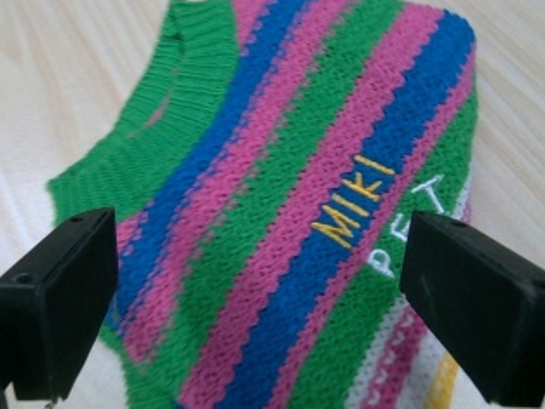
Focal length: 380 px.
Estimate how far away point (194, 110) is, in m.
0.150
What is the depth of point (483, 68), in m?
0.154
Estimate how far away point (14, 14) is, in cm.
18.2
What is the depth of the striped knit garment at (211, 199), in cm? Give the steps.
Real size ≈ 14.5 cm
Edges: (54, 199), (465, 199)
Size in the image = 465 − 54 = 411 px
Distance from the camera = focal length × real size ÷ size in the image = 380 × 14.5 ÷ 411 = 13.4 cm
